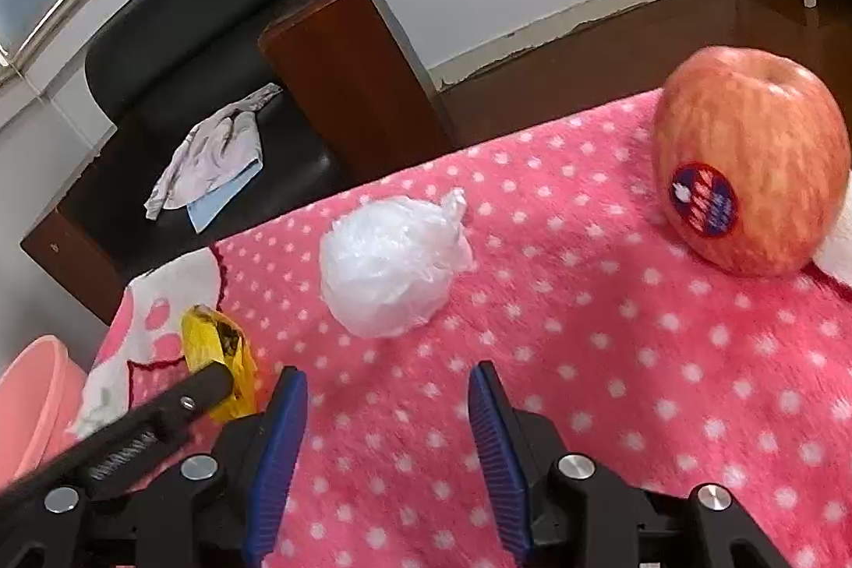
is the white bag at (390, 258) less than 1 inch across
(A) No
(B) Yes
A
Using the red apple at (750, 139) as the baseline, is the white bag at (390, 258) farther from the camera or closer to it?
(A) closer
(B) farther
B
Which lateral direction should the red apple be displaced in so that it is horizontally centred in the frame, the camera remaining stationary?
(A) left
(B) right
A
